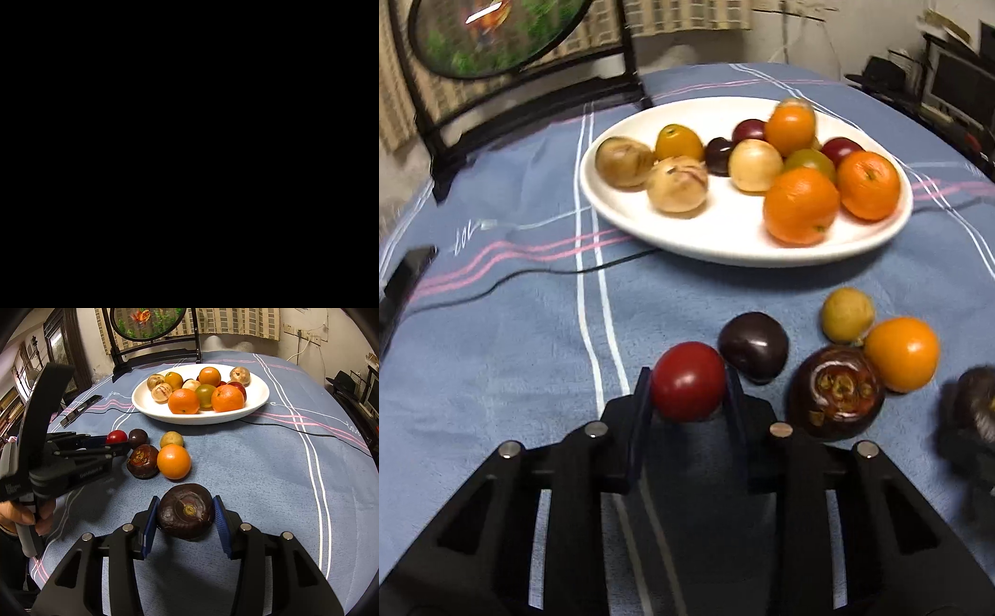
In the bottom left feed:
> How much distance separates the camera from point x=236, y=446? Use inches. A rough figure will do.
7 inches
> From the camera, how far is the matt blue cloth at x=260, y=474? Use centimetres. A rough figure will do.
14 centimetres
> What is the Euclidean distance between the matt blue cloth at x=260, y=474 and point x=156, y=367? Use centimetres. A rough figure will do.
53 centimetres
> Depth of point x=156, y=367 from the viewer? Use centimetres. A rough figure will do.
46 centimetres
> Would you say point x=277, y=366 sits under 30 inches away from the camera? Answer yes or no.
Yes
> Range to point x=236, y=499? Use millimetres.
131 millimetres
